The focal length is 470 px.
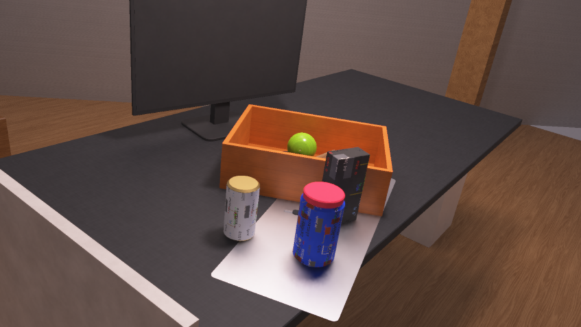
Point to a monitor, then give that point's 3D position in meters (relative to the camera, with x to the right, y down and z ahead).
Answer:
(212, 56), at (-0.227, -0.310, 1.379)

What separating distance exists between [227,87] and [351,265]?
743mm

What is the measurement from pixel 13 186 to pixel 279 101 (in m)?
1.16

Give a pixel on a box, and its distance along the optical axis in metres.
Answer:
[347,176], 1.025 metres

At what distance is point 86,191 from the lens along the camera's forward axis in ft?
3.52

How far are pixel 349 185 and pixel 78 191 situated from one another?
60.9cm

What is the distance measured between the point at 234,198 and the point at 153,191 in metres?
0.28

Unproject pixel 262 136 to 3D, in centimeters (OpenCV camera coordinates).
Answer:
(-8.4, -8.0, 140.5)

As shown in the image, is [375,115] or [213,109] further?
[375,115]

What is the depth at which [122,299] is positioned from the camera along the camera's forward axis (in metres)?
0.61

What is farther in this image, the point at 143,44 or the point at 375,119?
the point at 375,119

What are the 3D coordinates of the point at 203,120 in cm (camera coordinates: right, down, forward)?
(-28.0, -13.8, 152.0)

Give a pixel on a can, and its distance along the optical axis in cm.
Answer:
(241, 207), 93.5 cm

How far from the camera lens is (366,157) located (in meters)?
1.03

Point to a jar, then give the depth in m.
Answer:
[318,224], 0.878 m

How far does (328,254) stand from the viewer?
36.04 inches

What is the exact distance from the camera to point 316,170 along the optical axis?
110.8cm

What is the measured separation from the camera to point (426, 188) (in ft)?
4.26

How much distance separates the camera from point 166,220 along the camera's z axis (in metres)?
1.01

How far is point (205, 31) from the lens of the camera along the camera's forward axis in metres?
1.33

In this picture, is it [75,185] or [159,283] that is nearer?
[159,283]
